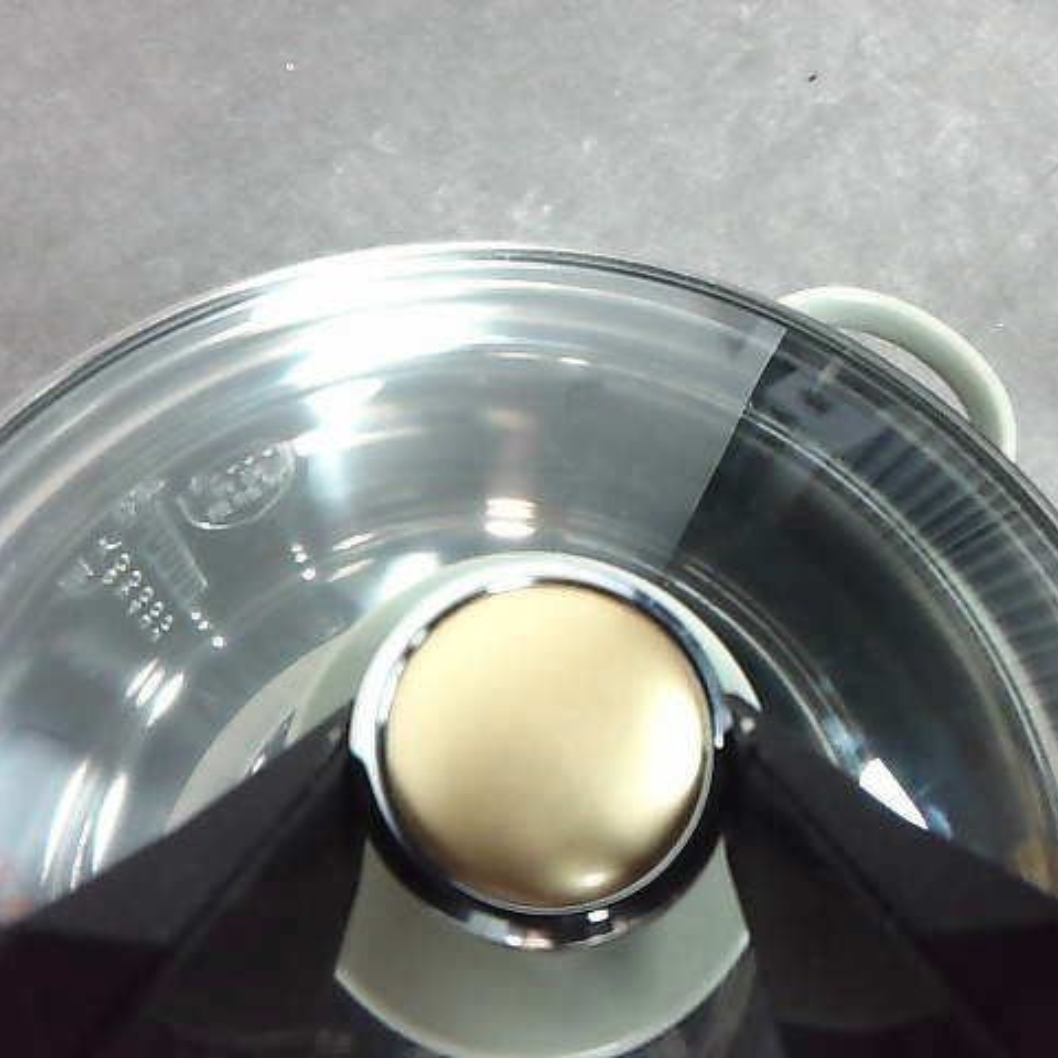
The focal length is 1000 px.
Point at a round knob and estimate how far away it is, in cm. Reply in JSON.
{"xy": [549, 728], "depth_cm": 10.7}
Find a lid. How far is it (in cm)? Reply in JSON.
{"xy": [109, 616], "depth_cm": 20.5}
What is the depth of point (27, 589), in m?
0.191
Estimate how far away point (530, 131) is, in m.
0.421
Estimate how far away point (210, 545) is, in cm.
21.7
